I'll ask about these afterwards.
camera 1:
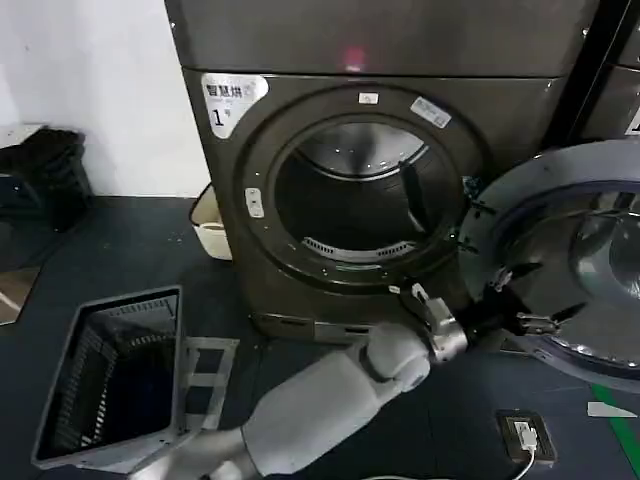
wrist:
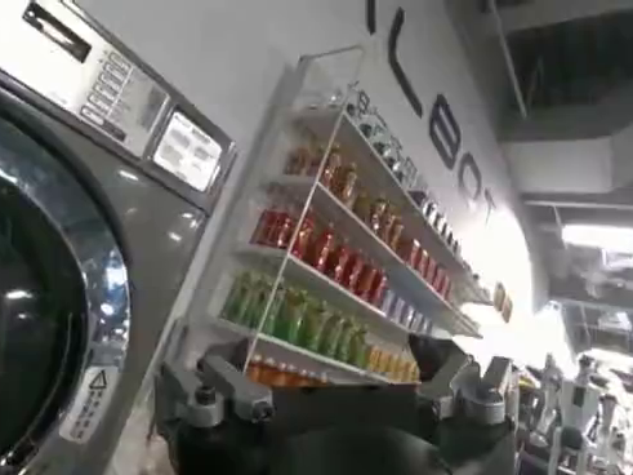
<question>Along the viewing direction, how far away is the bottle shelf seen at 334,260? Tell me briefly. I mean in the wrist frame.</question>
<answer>Somewhere near 1.644 m.</answer>
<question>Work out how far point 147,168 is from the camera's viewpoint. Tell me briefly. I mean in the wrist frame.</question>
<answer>Close to 0.533 m.</answer>
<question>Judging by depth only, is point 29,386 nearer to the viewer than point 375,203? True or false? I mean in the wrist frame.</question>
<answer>true</answer>
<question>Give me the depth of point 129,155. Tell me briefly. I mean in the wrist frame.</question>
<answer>Its depth is about 0.512 m.</answer>
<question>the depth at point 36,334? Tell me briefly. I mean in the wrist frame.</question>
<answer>Roughly 0.515 m from the viewpoint.</answer>
